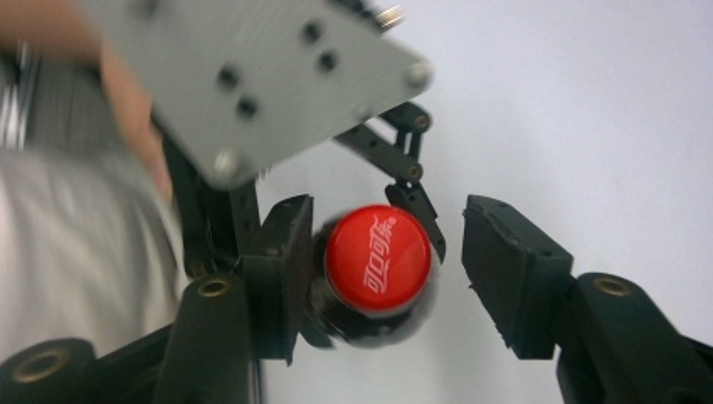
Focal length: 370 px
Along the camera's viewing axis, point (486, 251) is 91 mm out.
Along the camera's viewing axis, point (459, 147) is 328 mm out.
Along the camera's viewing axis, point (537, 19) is 364 mm out.
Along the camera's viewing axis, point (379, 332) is 132 mm out.
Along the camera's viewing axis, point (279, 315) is 75 mm out.
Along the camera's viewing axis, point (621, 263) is 292 mm out.
